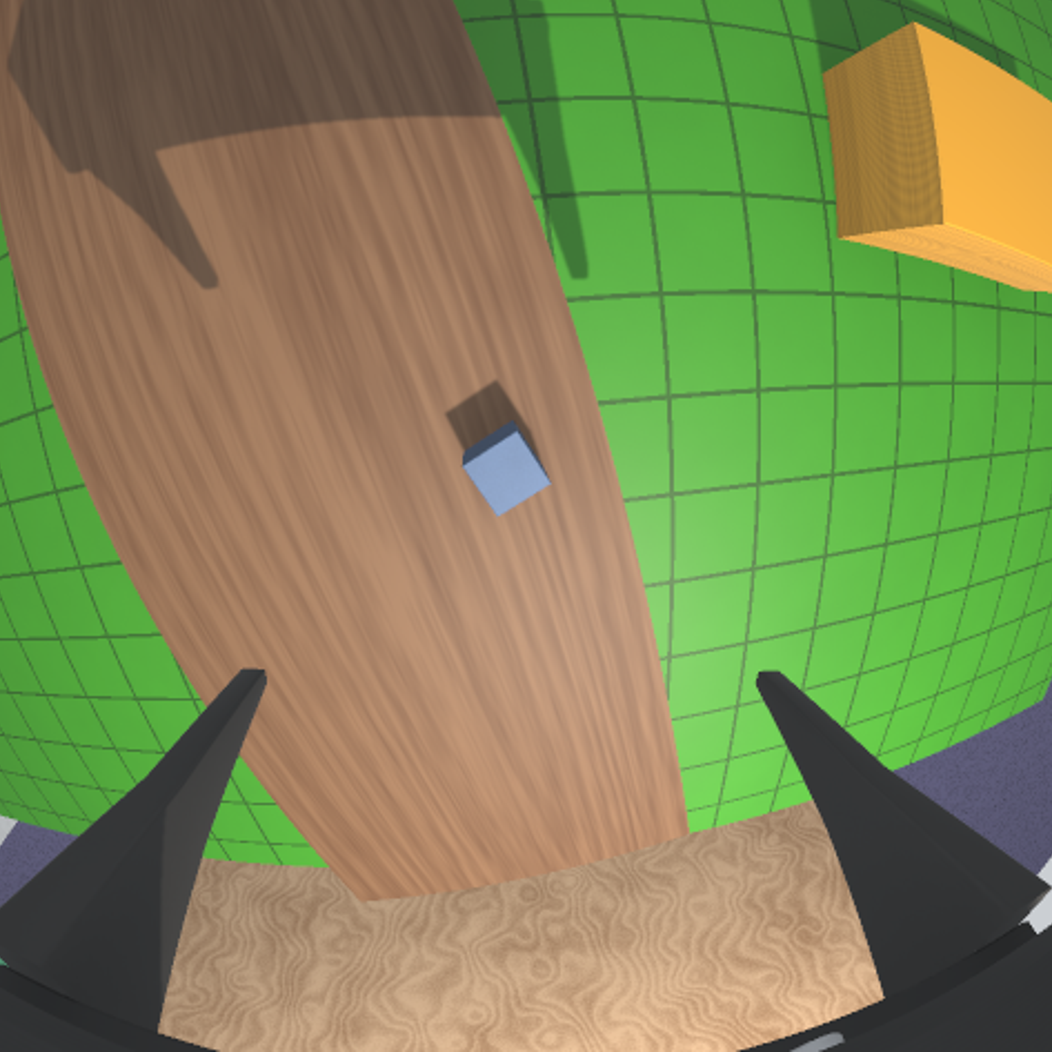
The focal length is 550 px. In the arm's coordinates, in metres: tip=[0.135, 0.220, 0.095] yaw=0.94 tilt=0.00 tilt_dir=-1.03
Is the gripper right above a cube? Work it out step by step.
Cube: pixel (505, 468)
Where the gripper would land: (499, 504)
Offset right in the picture ~ 0.000 m
Offset up in the picture ~ 0.020 m
Picture right, in the arm's axes = (cos(yaw), sin(yaw)) = (cos(0.94), sin(0.94)) = (0.590, 0.808)
Picture up, in the arm's axes = (-sin(yaw), cos(yaw)) = (-0.808, 0.590)
Move = offset right * picture right + offset up * picture up = 0.000 * (0.590, 0.808) + 0.020 * (-0.808, 0.590) = (-0.016, 0.012) m
Goal = tip + move = (0.135, 0.220) + (-0.016, 0.012) = (0.119, 0.232) m
Distance to move = sqrt((-0.016)**2 + 0.012**2) = 0.02000 m
Lined up (within 0.02 m)? 0.02000 >= 0.02, so no
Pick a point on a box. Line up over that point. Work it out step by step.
Box: pixel (957, 174)
Where the gripper would land: (499, 504)
Offset right in the picture ~ 0.144 m
Offset up in the picture ~ 0.140 m
Picture right, in the arm's axes = (cos(yaw), sin(yaw)) = (cos(0.94), sin(0.94)) = (0.590, 0.808)
Picture up, in the arm's axes = (-sin(yaw), cos(yaw)) = (-0.808, 0.590)
Move = offset right * picture right + offset up * picture up = 0.144 * (0.590, 0.808) + 0.140 * (-0.808, 0.590) = (-0.028, 0.199) m
Goal = tip + move = (0.135, 0.220) + (-0.028, 0.199) = (0.107, 0.419) m
Distance to move = sqrt((-0.028)**2 + 0.199**2) = 0.201 m
Already lined up (within 0.02 m)? 0.201 >= 0.02, so no
